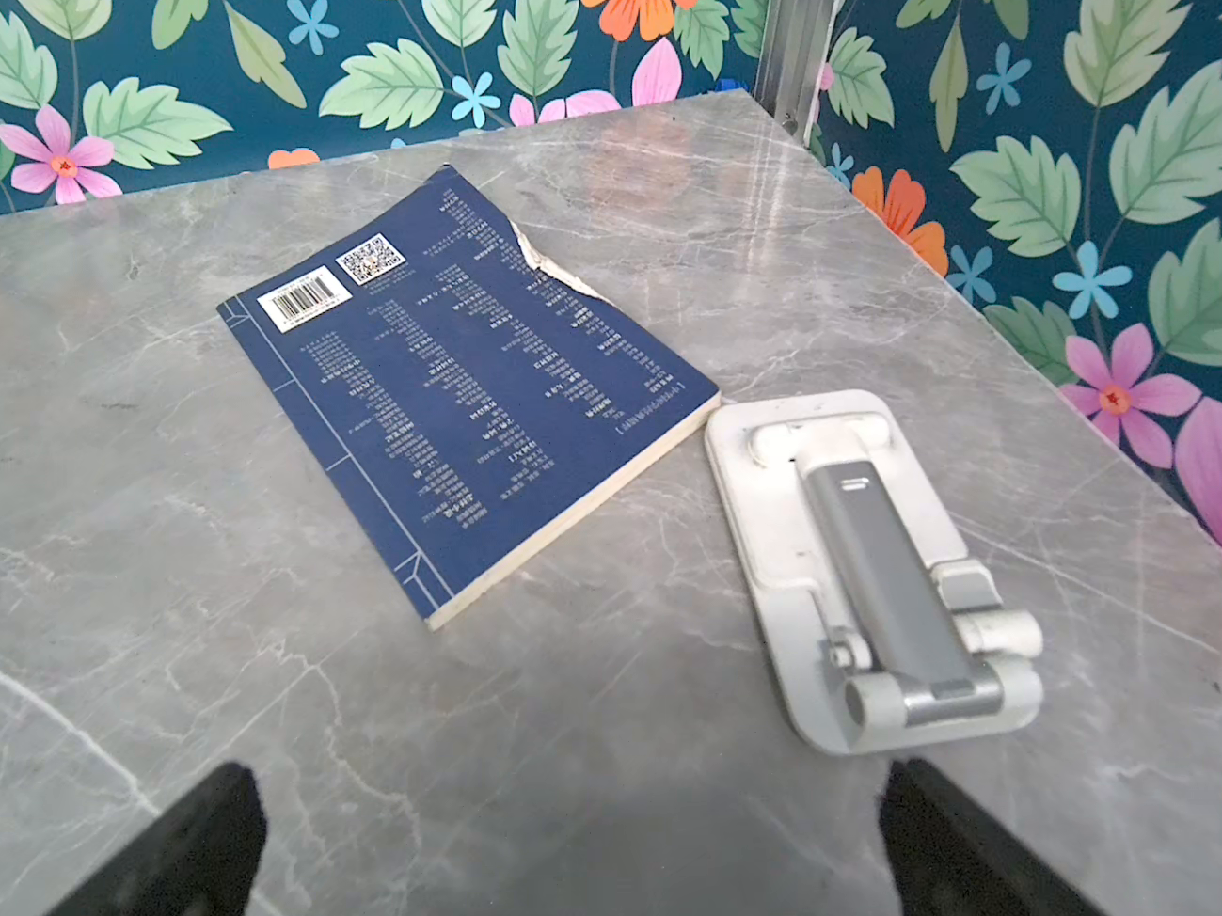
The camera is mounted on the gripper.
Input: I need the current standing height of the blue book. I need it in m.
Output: 0.017 m
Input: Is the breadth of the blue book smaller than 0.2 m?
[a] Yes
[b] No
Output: [a]
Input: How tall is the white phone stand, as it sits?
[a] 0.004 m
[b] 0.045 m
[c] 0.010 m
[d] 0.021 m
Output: [d]
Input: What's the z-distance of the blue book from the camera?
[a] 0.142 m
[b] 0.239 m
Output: [b]
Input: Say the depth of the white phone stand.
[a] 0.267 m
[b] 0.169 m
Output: [b]
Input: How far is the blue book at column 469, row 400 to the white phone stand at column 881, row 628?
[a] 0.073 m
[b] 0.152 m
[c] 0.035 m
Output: [b]
